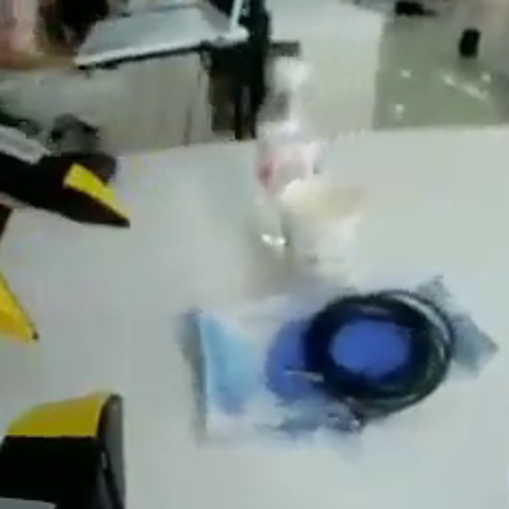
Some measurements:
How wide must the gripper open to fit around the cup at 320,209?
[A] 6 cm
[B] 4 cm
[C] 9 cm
A

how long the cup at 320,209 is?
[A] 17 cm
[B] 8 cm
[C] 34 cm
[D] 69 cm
B

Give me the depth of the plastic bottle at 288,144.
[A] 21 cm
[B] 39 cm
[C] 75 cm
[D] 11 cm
B

